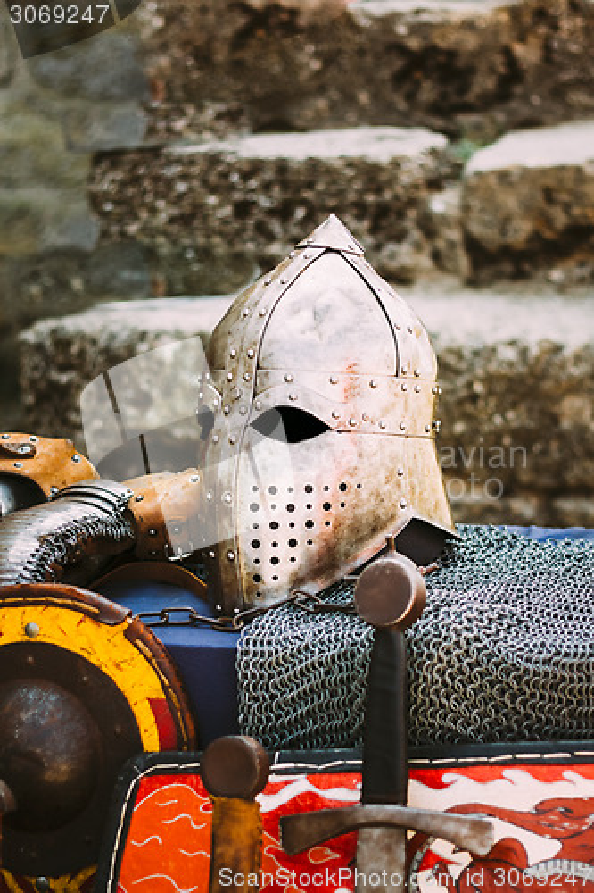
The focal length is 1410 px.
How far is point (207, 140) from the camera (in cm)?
188.4
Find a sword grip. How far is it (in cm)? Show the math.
Location: (386, 722)
Edges: (384, 802), (389, 629)
Apparent size = √((389 - 384)² + (802 - 629)²) = 173 px
Actual size ≈ 12.0 cm
Distance from the camera = focal length · actual size / apparent size = 1410 · 12.0 / 173 = 97.8 cm
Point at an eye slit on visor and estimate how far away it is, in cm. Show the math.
Location: (289, 424)
Edges: (252, 422), (329, 427)
Apparent size = √((329 - 252)² + (427 - 422)²) = 77 px
Actual size ≈ 6.8 cm
Distance from the camera = focal length · actual size / apparent size = 1410 · 6.8 / 77 = 124.5 cm
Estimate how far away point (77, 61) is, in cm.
188.4
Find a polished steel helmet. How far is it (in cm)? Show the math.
Location: (316, 427)
Edges: (298, 588), (338, 220)
Apparent size = √((338 - 298)² + (588 - 220)²) = 370 px
Actual size ≈ 31.5 cm
Distance from the camera = focal length · actual size / apparent size = 1410 · 31.5 / 370 = 120.0 cm
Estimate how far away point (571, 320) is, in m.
1.759
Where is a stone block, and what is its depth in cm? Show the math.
Location: (273, 199)
Edges: (99, 213), (441, 188)
Apparent size = √((441 - 99)² + (213 - 188)²) = 343 px
Actual size ≈ 44.8 cm
Distance from the camera = focal length · actual size / apparent size = 1410 · 44.8 / 343 = 184.2 cm
